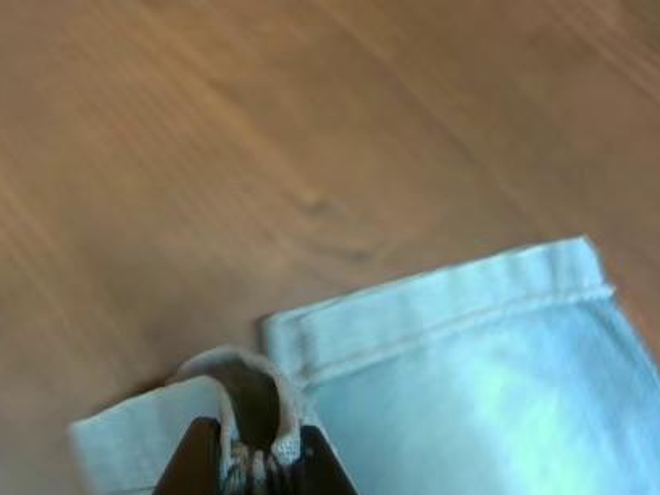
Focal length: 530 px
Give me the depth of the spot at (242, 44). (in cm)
30.9 centimeters
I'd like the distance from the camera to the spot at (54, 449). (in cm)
22.8 centimeters
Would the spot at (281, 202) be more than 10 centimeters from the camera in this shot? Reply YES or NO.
YES
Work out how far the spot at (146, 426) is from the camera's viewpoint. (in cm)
23.6 centimeters
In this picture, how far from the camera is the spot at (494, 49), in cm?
35.1 centimeters
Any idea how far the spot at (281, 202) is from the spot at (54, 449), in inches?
6.6 inches
